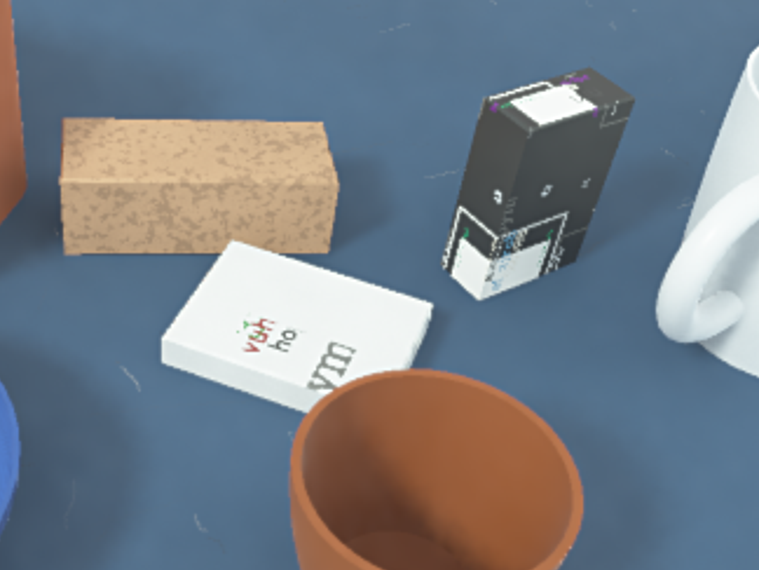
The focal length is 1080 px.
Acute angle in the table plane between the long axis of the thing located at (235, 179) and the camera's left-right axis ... 11 deg
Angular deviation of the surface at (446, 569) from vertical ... 89 deg
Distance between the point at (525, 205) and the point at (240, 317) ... 8.9 cm
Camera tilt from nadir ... 51 deg
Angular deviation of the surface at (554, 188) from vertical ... 0 deg
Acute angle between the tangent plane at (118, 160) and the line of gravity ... 90 deg
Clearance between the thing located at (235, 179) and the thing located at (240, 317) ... 0.5 cm
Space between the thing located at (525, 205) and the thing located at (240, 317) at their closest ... 2.2 cm
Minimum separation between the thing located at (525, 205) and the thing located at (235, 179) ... 3.6 cm
